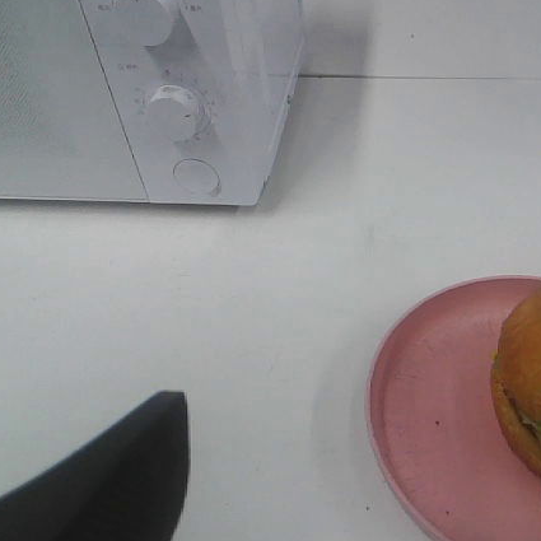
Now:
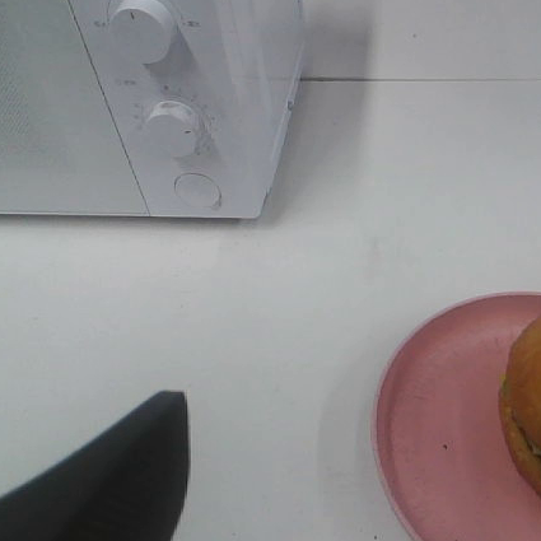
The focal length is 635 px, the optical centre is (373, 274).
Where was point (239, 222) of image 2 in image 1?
[238, 209]
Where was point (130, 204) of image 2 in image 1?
[130, 189]
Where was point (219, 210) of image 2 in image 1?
[218, 197]
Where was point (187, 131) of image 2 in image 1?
[187, 115]
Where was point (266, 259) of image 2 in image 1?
[263, 245]
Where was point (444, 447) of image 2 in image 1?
[437, 424]
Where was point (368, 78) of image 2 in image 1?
[366, 75]
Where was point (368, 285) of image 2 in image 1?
[363, 271]
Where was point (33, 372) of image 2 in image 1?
[31, 350]
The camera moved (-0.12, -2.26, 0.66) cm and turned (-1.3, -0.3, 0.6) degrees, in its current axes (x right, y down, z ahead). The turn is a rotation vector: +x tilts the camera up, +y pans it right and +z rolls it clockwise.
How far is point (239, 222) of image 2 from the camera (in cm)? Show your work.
Match in image 1: (238, 209)
Lens distortion: small
Corrected for the turn = (238, 209) rotated by (1.3, 0.3, -0.6) degrees = (240, 196)
Parallax in y = 196 - 222 = -26 px
Pixels from centre = 196 - 274 = -78 px
Depth = (focal length × move down - pixels from centre × move ahead) / parallax = (635 × (-2.26) - (-78) × 0.66) / (-26) = (-1435.1 - (-51.48)) / (-26) = -1383.62 / (-26) = 53.2 cm
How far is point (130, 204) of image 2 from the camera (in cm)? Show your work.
Match in image 1: (130, 189)
Lens distortion: small
Corrected for the turn = (130, 189) rotated by (1.3, 0.3, -0.6) degrees = (132, 177)
Parallax in y = 177 - 204 = -27 px
Pixels from centre = 177 - 274 = -97 px
Depth = (focal length × move down - pixels from centre × move ahead) / parallax = (635 × (-2.26) - (-97) × 0.66) / (-27) = (-1435.1 - (-64.02)) / (-27) = -1371.08 / (-27) = 50.8 cm
